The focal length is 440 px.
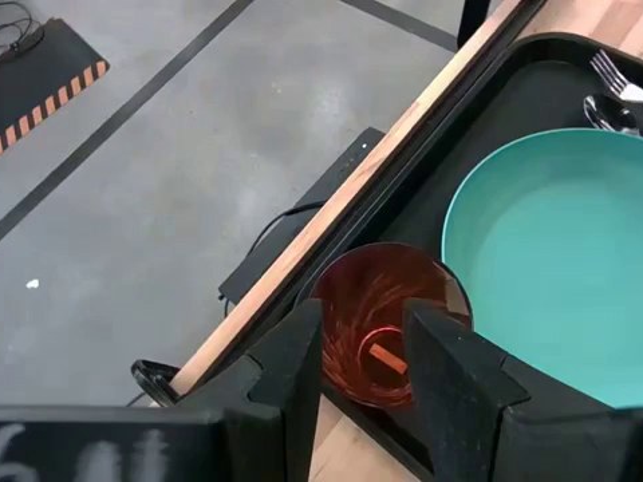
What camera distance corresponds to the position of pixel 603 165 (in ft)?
1.32

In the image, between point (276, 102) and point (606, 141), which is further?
point (276, 102)

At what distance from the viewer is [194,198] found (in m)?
1.53

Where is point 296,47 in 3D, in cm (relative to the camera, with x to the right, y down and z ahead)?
(-9.9, -77.0, 172.9)

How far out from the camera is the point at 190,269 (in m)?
1.42

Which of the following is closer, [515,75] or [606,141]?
[606,141]

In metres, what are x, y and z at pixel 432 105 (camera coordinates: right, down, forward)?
(0.116, -0.142, 0.453)

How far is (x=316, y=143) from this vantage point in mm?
1540

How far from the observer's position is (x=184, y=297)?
1385mm

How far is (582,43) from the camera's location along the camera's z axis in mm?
454

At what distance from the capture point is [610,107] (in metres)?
0.42

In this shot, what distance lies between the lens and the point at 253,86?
1.69 m

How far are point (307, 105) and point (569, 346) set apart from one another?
1414mm

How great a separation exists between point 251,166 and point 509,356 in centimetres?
152.7

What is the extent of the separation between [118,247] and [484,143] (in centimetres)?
136.4

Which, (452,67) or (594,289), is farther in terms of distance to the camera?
(452,67)

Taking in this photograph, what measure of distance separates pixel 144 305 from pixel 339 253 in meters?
1.17

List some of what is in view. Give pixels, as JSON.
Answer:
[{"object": "cup", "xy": [358, 289]}]
